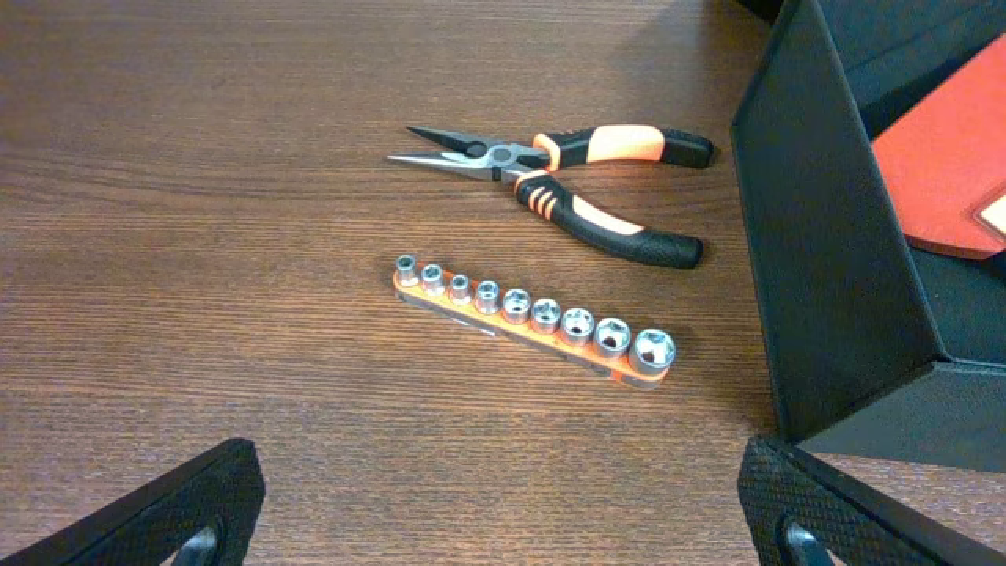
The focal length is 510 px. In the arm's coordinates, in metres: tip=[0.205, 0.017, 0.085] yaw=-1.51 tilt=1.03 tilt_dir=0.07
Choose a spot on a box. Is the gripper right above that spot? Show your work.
Box: at (885, 312)
Spot straight below the gripper: (505, 535)
Gap right in the picture ~ 0.107 m
Gap up in the picture ~ 0.047 m
Picture right, in the arm's axes = (cos(yaw), sin(yaw)) = (cos(-1.51), sin(-1.51)) = (0.061, -0.998)
Picture up, in the arm's axes = (-sin(yaw), cos(yaw)) = (0.998, 0.061)
Move = gap right * picture right + gap up * picture up = 0.107 * (0.061, -0.998) + 0.047 * (0.998, 0.061) = (0.053, -0.104) m
Target = tip + move = (0.205, 0.017) + (0.053, -0.104) = (0.258, -0.087) m
Length of the move = sqrt(0.053**2 + (-0.104)**2) = 0.117 m
Lined up (within 0.02 m)? 0.117 >= 0.02, so no
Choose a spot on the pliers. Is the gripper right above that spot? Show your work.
Pliers: at (483, 158)
Spot straight below the gripper: (505, 535)
Gap right in the picture ~ -0.011 m
Gap up in the picture ~ 0.174 m
Picture right, in the arm's axes = (cos(yaw), sin(yaw)) = (cos(-1.51), sin(-1.51)) = (0.061, -0.998)
Picture up, in the arm's axes = (-sin(yaw), cos(yaw)) = (0.998, 0.061)
Move = gap right * picture right + gap up * picture up = -0.011 * (0.061, -0.998) + 0.174 * (0.998, 0.061) = (0.173, 0.022) m
Target = tip + move = (0.205, 0.017) + (0.173, 0.022) = (0.378, 0.039) m
Length of the move = sqrt(0.173**2 + 0.022**2) = 0.174 m
Lined up (within 0.02 m)? 0.174 >= 0.02, so no
